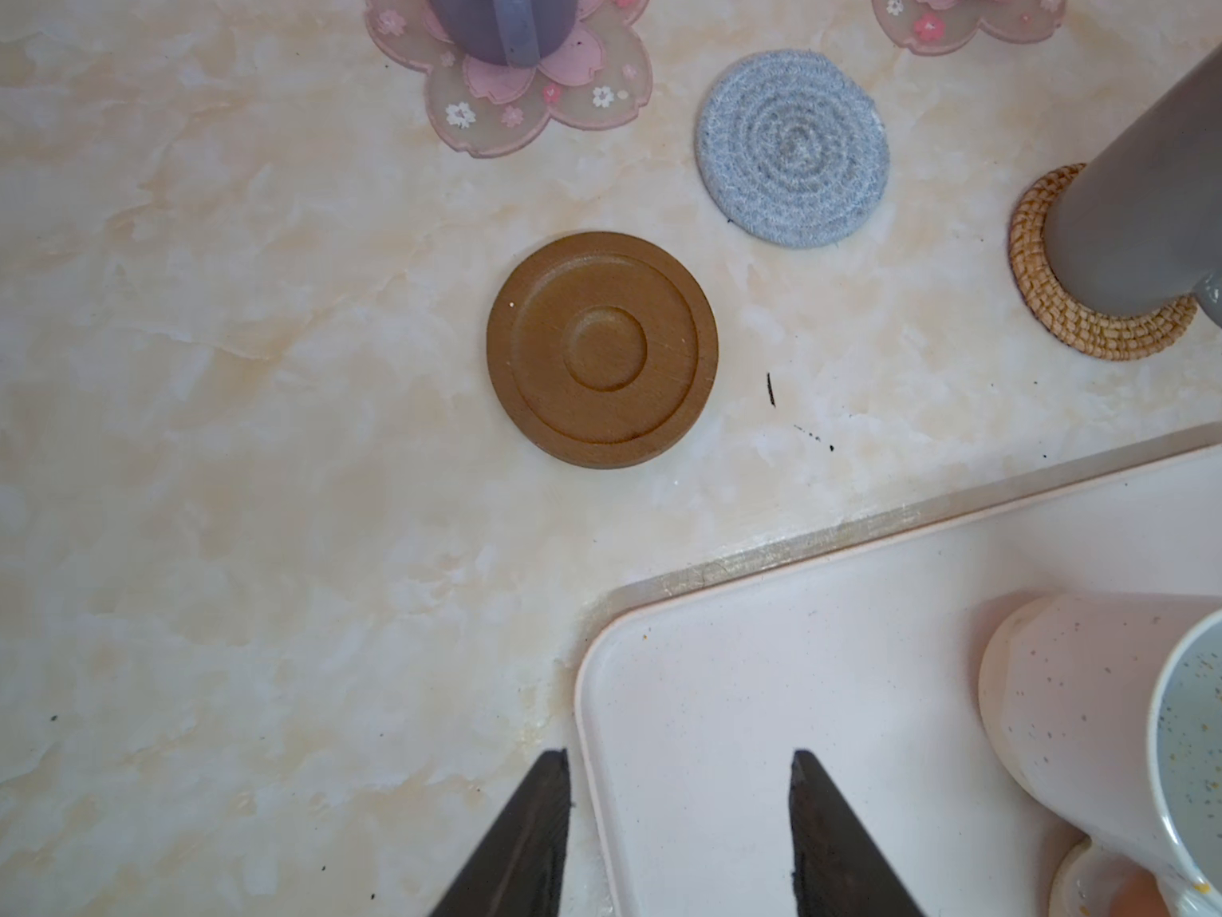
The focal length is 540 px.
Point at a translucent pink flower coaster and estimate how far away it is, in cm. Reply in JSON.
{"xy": [490, 104], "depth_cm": 28.1}
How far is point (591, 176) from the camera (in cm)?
28.0
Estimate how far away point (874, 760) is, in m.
0.24
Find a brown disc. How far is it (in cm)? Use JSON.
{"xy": [601, 324], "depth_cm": 26.0}
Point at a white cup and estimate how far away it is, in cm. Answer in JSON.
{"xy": [1208, 726], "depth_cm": 21.6}
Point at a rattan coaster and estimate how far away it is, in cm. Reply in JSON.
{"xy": [1112, 337], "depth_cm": 28.3}
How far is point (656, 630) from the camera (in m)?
0.24
